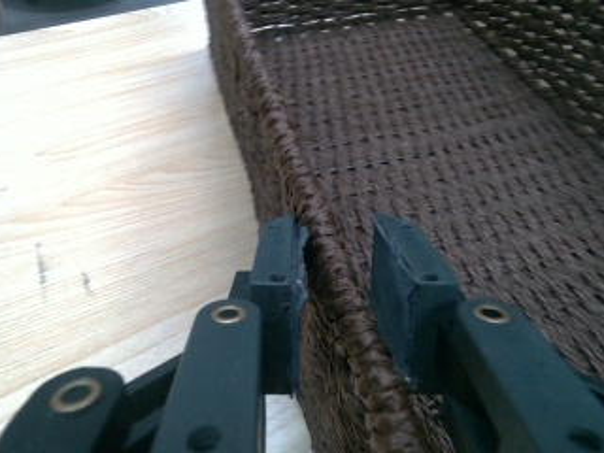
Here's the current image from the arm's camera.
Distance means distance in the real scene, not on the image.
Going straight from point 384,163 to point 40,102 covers 26.8 cm.
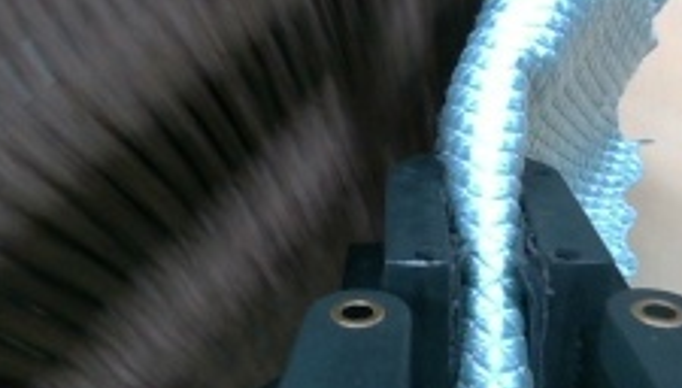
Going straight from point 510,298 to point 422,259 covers 1.5 cm.
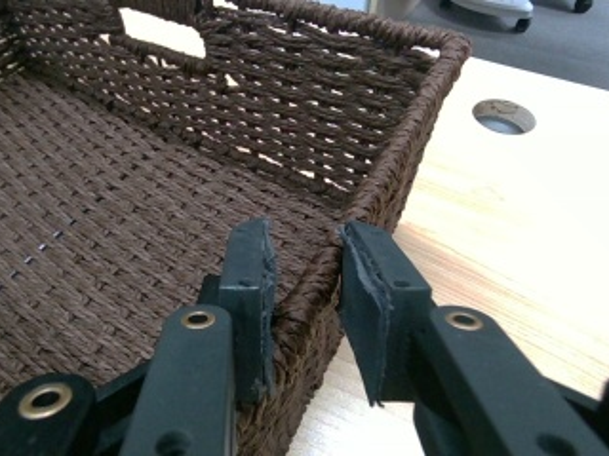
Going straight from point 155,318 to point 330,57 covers 16.8 cm.
